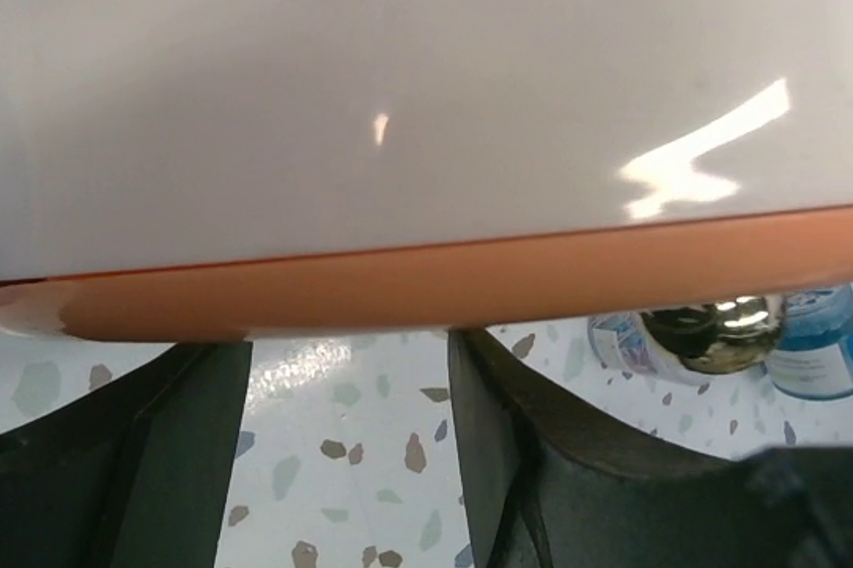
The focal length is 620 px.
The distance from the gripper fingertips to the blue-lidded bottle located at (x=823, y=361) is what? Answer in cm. 39.0 centimetres
